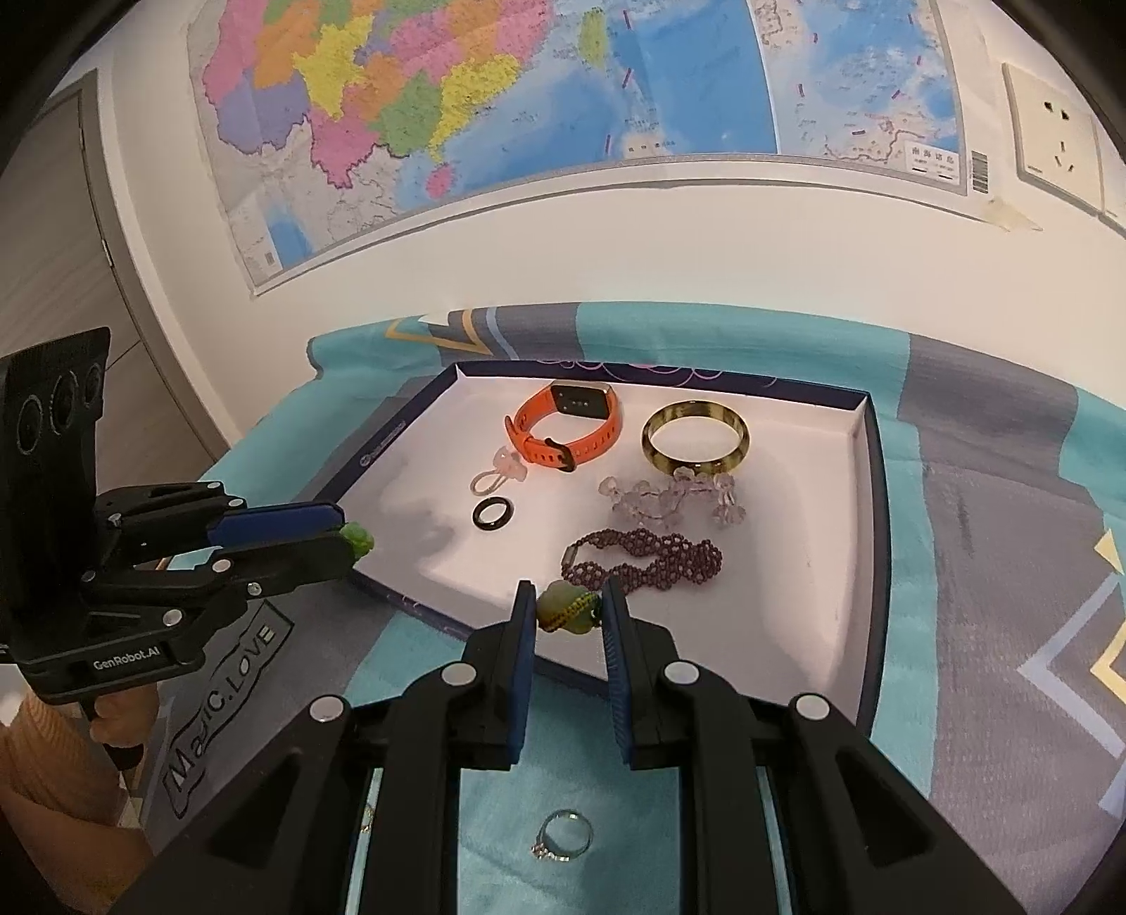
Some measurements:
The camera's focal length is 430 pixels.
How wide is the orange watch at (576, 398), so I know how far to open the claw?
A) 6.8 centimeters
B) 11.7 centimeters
A) 6.8 centimeters

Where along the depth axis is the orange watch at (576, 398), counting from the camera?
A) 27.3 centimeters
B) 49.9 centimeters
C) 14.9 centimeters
A) 27.3 centimeters

